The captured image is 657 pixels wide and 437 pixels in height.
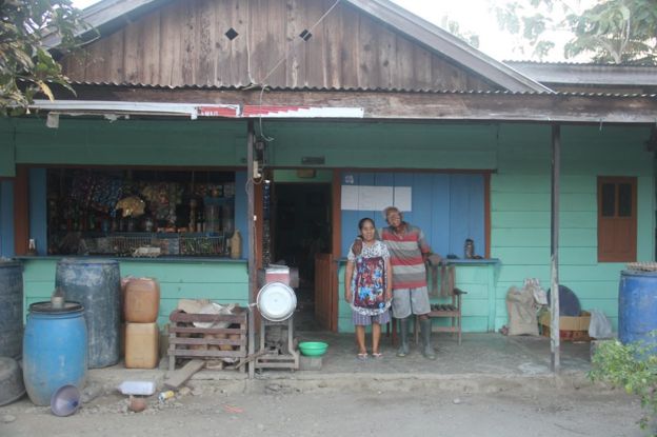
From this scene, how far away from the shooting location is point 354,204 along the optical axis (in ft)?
25.7

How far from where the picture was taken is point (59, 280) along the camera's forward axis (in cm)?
597

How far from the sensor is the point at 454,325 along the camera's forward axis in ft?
25.5

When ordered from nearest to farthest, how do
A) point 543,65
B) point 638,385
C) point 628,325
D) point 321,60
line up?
point 638,385
point 628,325
point 321,60
point 543,65

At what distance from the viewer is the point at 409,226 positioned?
6.77 meters

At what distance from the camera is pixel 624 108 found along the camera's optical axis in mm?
5820

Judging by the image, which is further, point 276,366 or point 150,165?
point 150,165

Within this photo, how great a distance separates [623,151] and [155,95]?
6.41 meters

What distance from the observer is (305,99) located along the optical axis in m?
5.71

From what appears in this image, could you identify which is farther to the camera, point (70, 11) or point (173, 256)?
point (173, 256)

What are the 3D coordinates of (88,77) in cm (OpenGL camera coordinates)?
(-300, 177, -716)

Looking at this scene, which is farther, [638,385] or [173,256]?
[173,256]

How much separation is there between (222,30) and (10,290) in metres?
3.97

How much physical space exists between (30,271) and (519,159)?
6827 mm

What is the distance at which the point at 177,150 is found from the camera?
767 centimetres

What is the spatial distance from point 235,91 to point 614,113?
12.6 ft

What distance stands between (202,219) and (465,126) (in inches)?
152

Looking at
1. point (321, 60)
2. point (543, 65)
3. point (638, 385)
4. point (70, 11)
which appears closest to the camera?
point (638, 385)

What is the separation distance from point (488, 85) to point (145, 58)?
4356 millimetres

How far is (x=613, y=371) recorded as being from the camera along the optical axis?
3.93 metres

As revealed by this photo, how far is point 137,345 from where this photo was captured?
604 centimetres

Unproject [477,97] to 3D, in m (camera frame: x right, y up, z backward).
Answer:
(1.51, 1.22, -5.77)

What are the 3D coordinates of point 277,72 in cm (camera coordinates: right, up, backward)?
(-65, 187, -728)
